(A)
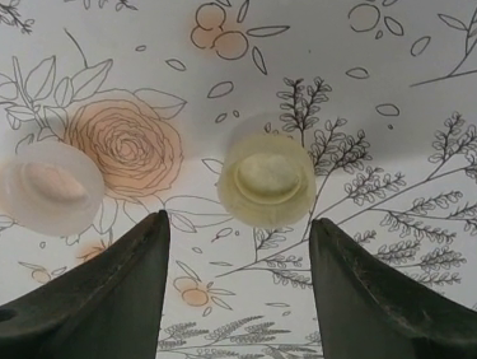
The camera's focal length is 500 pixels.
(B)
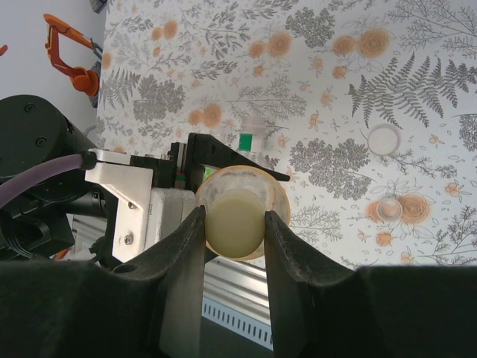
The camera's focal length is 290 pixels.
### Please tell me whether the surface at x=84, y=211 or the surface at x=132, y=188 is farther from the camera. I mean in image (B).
The surface at x=84, y=211.

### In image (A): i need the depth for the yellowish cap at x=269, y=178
Maybe 164 mm.

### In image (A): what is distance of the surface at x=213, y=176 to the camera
Roughly 169 mm.

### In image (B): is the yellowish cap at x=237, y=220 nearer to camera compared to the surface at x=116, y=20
Yes.

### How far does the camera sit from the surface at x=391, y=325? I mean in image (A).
About 70 mm.

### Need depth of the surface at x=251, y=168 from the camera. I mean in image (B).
Approximately 185 mm.

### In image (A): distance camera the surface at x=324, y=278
The depth is 121 mm.

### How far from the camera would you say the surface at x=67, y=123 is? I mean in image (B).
190 mm, roughly.

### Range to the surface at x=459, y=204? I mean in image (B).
I'd say 364 mm.

